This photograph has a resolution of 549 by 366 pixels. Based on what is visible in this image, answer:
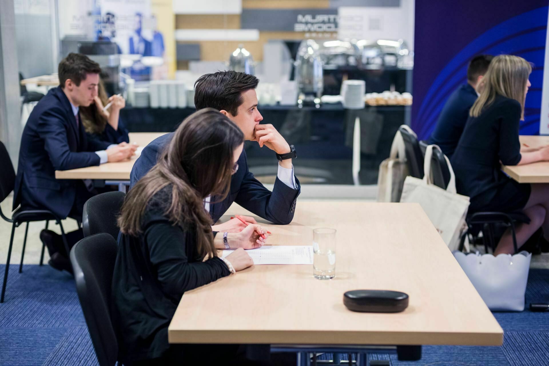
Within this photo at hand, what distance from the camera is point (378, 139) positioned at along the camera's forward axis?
220 inches

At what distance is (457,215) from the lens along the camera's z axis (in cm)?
304

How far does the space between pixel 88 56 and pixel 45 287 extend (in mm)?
2597

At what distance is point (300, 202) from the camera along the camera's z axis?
2605 mm

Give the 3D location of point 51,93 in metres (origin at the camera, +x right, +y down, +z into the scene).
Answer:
(-1.31, -0.52, 3.36)

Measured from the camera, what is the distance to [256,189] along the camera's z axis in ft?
7.53

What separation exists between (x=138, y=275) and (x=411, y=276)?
78cm

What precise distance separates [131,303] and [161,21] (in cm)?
445

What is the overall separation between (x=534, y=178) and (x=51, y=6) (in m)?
4.51

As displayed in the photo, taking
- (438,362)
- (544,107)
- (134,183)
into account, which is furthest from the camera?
(544,107)

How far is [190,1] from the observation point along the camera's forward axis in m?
5.50

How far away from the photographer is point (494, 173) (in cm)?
336

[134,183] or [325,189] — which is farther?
[325,189]

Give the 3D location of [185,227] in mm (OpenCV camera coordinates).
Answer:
(-240, 121, 1548)

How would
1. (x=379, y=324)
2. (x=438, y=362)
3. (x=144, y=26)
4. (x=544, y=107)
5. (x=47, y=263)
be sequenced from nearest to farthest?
(x=379, y=324), (x=438, y=362), (x=47, y=263), (x=544, y=107), (x=144, y=26)

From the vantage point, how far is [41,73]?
5.38m

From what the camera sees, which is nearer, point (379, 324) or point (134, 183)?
point (379, 324)

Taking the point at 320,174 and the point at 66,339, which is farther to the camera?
the point at 320,174

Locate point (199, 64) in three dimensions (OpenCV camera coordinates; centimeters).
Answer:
(-73, -115, 558)

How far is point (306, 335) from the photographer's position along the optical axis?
1348 mm

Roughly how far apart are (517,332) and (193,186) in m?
2.09

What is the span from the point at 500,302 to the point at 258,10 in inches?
142

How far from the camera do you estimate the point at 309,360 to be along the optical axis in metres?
1.76
